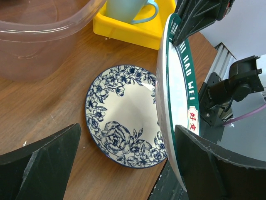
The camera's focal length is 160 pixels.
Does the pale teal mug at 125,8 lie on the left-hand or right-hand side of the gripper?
left
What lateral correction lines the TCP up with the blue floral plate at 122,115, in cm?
1.8 to the left
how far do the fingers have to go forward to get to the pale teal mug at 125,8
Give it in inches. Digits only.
12.1
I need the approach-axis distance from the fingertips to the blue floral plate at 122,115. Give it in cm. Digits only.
11.8
